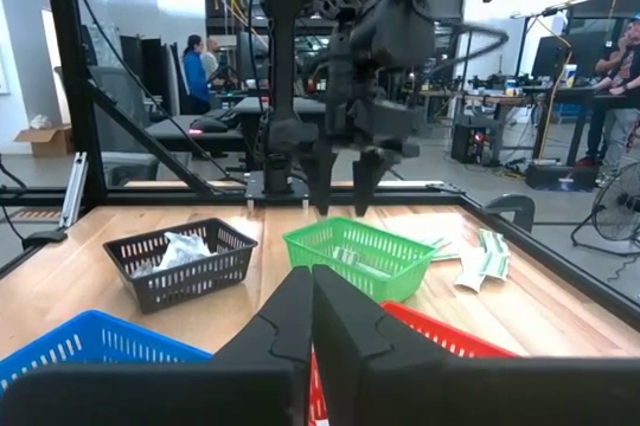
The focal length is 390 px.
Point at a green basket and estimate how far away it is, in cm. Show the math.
Position in the image: (391, 250)
Endpoints: (286, 234), (421, 280)
Apparent size = √((421 − 286)² + (280 − 234)²) = 143 px
True size ≈ 16.8 cm
Distance = focal length × true size ÷ apparent size = 390 × 16.8 ÷ 143 = 45.8 cm
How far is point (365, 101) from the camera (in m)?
0.403
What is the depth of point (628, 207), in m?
2.517
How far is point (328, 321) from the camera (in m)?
0.080
